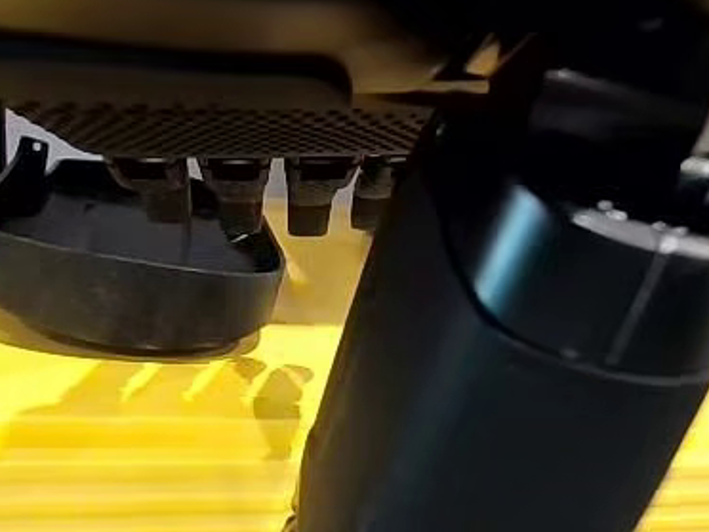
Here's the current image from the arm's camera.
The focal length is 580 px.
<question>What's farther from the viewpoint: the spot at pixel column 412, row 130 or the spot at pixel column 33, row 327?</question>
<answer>The spot at pixel column 33, row 327.</answer>
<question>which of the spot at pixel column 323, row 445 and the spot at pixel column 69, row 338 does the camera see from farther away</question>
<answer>The spot at pixel column 69, row 338.</answer>
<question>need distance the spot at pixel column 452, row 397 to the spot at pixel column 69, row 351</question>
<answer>22.0 cm.</answer>
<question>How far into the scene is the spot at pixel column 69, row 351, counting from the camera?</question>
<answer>23.6 cm.</answer>
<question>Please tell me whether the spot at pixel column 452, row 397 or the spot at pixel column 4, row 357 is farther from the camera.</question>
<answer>The spot at pixel column 4, row 357.</answer>
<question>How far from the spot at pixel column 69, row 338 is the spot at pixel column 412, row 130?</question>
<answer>21.7 cm.</answer>
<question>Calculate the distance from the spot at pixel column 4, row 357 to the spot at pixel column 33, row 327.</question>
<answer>2.6 cm.</answer>
